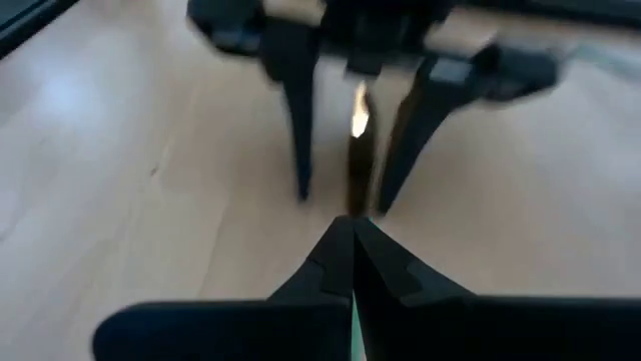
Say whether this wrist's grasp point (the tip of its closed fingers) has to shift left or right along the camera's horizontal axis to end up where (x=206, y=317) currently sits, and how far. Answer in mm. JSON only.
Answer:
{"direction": "left", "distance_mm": 23}

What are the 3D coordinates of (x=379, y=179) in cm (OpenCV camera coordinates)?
(3.5, -0.1, 19.3)

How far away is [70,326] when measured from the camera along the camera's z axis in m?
0.129

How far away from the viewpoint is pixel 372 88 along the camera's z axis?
9.84 inches

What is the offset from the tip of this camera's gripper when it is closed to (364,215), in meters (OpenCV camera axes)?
(0.013, 0.000, 0.068)

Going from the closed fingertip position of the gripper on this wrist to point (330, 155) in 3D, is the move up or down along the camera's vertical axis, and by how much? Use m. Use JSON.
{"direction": "up", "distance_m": 0.034}

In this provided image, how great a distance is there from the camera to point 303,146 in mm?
171

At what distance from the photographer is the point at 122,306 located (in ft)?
0.445

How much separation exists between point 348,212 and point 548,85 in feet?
0.379

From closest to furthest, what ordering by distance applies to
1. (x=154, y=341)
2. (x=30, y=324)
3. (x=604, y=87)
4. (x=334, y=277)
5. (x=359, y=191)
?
(x=154, y=341), (x=334, y=277), (x=30, y=324), (x=359, y=191), (x=604, y=87)

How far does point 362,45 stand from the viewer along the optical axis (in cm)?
16.4

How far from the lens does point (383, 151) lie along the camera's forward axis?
8.20 inches

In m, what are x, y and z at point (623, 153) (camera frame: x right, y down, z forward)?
(0.218, -0.020, 0.232)

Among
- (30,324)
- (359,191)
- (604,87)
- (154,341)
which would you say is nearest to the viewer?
(154,341)

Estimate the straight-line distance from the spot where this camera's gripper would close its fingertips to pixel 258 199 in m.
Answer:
0.081

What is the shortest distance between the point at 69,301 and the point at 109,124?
0.110 m

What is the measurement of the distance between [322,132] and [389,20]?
0.263 feet

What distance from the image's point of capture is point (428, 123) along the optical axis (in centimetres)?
16.5

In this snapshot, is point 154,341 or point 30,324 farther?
point 30,324

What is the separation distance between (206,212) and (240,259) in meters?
0.033

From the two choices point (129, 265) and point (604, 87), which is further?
point (604, 87)

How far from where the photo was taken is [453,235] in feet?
0.572

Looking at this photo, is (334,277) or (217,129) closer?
(334,277)

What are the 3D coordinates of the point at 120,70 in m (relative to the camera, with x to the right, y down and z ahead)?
(-0.145, -0.081, 0.234)

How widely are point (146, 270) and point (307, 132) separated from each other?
10.0 centimetres

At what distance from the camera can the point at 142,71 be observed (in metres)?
0.236

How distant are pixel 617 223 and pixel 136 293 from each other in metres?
0.262
